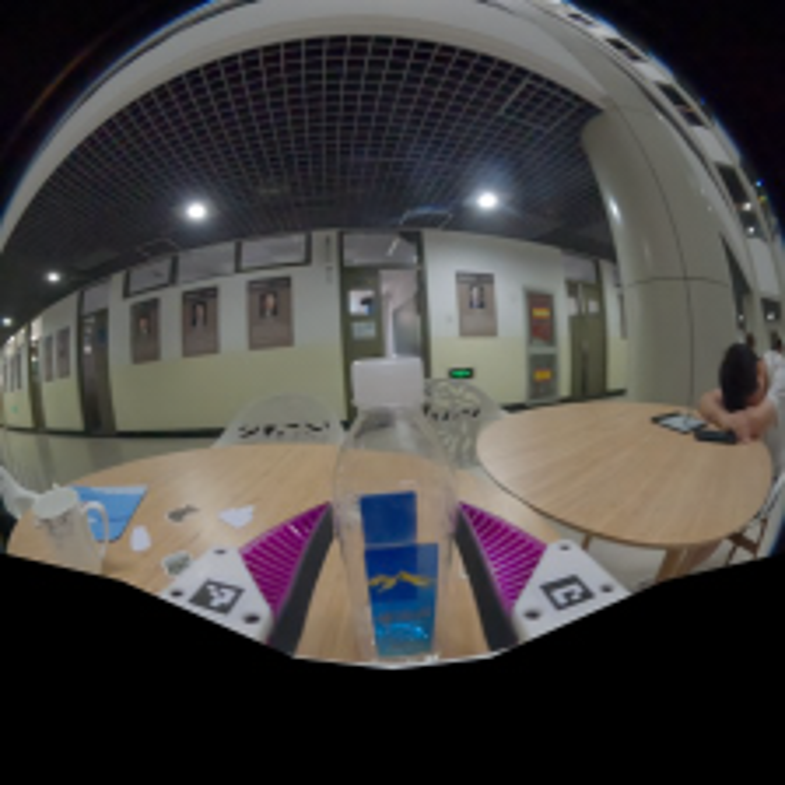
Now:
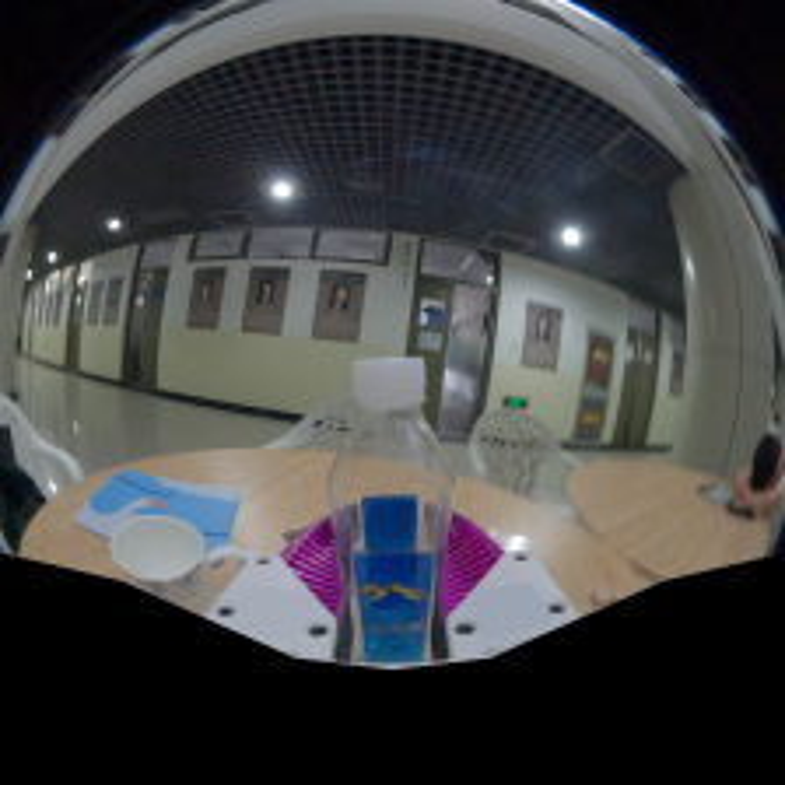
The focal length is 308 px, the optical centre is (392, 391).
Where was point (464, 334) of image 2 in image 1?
[404, 317]
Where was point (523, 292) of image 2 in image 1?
[450, 265]
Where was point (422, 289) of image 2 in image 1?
[347, 281]
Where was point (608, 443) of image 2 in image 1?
[565, 396]
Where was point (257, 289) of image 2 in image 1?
[190, 312]
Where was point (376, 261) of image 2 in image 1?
[299, 262]
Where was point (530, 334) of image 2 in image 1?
[464, 305]
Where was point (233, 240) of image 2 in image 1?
[162, 269]
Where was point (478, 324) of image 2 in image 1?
[412, 304]
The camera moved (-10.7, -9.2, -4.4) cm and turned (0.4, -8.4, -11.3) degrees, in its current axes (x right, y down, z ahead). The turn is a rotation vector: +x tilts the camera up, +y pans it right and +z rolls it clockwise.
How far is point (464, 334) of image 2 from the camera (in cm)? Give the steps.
Same point in image 1: (404, 317)
Lens distortion: small
With the camera's turn undone = (404, 317) rotated by (-0.4, 8.4, 11.3) degrees = (464, 326)
Disparity in y = 326 - 334 = -8 px, too small to triangulate
Depth ≈ 387.7 cm
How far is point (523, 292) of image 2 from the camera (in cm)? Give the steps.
Same point in image 1: (450, 265)
Lens distortion: too large to triangulate
Depth ≈ 365.6 cm
